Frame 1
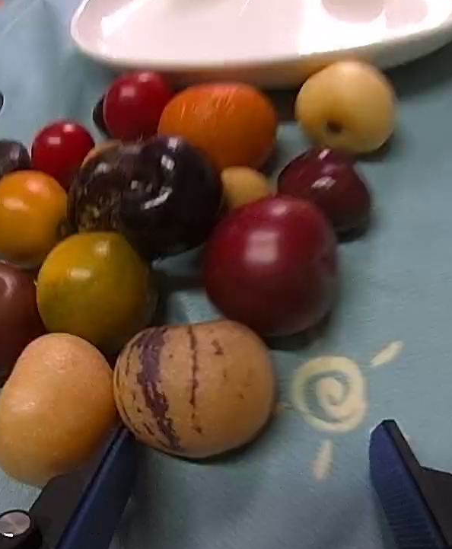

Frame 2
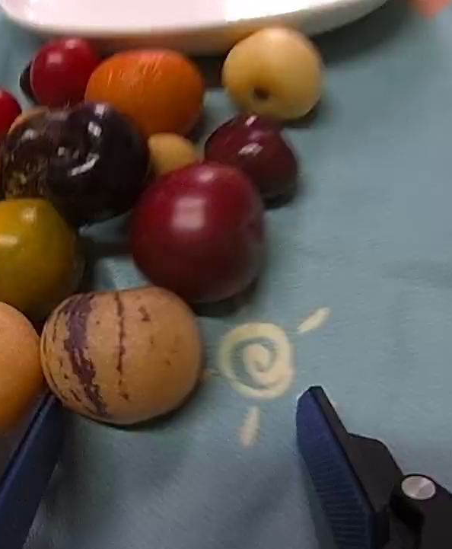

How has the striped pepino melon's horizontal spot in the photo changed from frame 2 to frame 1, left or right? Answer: right
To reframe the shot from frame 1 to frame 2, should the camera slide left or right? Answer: right
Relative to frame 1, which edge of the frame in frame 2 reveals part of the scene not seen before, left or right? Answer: right
